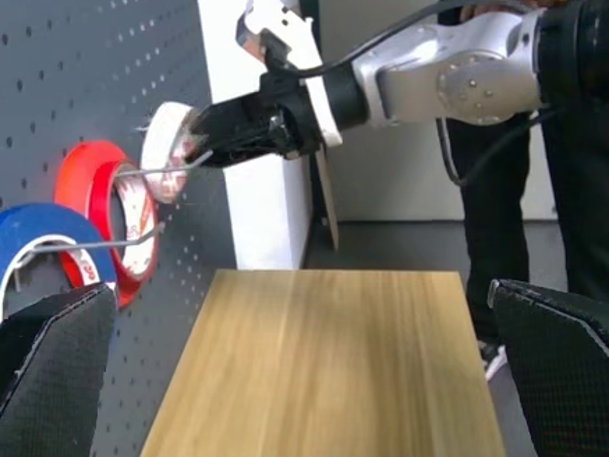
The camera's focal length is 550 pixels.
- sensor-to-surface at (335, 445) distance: 43 centimetres
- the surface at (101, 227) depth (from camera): 34 centimetres
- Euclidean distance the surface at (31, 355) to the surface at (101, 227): 28 centimetres
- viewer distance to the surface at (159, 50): 49 centimetres
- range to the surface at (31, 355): 7 centimetres
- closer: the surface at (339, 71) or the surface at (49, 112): The surface at (49, 112)
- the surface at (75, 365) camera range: 8 centimetres
